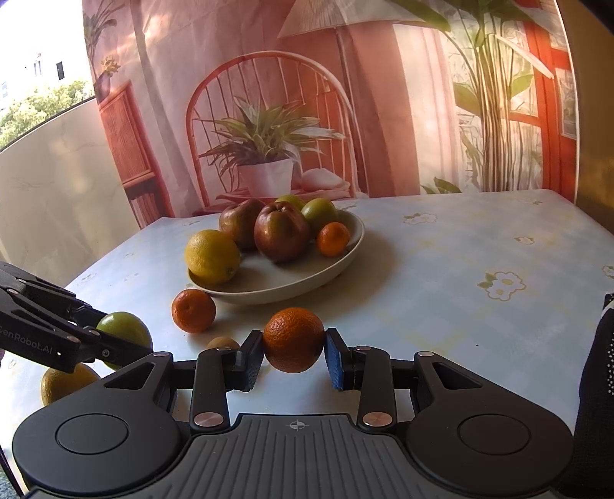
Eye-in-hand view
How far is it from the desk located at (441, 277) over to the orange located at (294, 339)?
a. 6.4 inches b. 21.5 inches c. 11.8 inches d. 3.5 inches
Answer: a
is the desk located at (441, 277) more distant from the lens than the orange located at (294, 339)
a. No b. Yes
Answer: b
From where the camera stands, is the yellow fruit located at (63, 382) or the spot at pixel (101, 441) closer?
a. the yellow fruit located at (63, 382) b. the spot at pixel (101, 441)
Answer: b
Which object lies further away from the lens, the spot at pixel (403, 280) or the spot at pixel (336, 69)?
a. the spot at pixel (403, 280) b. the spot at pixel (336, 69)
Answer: b
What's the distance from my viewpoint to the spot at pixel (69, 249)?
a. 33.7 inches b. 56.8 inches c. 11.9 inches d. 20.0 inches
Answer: a
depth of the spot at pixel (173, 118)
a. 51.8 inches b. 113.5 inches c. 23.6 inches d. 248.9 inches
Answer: c
